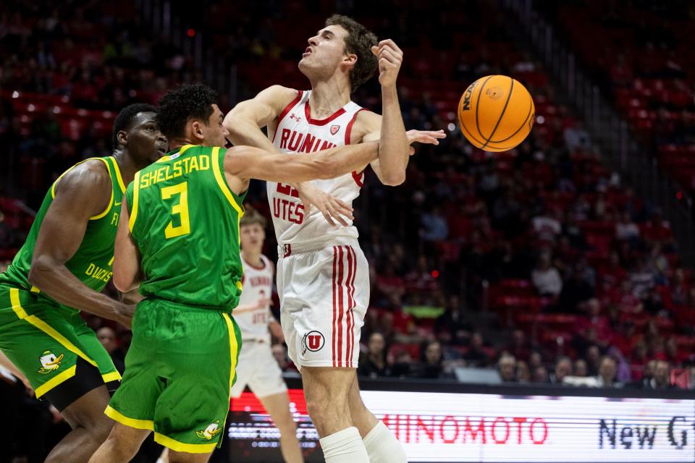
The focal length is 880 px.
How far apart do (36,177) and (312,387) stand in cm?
930

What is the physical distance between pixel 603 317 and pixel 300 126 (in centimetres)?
1047

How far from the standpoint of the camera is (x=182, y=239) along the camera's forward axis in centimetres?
367

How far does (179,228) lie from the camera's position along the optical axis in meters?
3.69

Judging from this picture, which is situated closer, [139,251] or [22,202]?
[139,251]

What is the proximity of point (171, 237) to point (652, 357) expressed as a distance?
10.9 m

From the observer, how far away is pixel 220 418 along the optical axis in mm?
3670

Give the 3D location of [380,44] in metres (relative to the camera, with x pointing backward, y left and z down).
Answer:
(-4.16, -0.16, -0.88)

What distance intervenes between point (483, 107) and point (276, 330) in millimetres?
4088

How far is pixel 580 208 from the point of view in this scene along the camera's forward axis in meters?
16.6

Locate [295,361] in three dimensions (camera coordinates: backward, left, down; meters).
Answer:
(-4.35, 0.25, 0.64)

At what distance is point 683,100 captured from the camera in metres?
19.8

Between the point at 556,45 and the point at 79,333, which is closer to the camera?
the point at 79,333

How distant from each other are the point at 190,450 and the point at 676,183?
16.5m

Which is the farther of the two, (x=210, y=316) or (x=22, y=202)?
(x=22, y=202)

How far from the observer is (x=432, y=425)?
25.5 feet

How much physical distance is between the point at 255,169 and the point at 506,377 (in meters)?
7.77

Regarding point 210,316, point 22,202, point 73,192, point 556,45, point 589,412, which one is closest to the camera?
point 210,316

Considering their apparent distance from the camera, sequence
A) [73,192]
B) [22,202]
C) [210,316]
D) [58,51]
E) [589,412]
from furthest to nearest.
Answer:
[58,51] → [22,202] → [589,412] → [73,192] → [210,316]

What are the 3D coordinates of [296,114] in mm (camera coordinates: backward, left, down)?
(-4652, 269, -615)

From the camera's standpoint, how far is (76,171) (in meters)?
4.48

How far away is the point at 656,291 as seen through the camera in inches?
594

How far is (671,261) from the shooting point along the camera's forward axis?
16.1m
